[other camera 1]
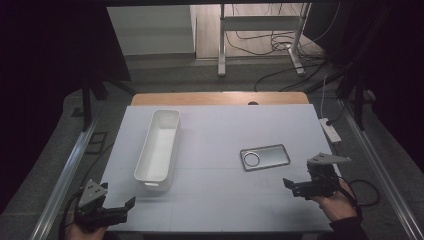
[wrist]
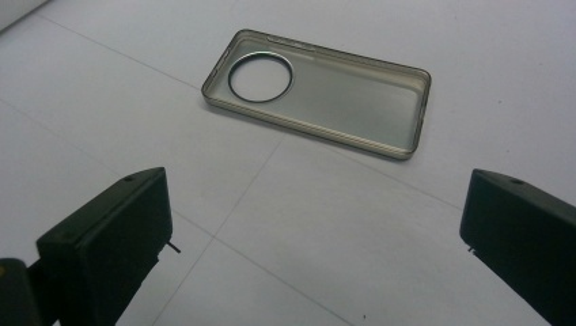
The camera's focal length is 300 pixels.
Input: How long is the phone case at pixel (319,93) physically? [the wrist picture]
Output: 17.5 centimetres
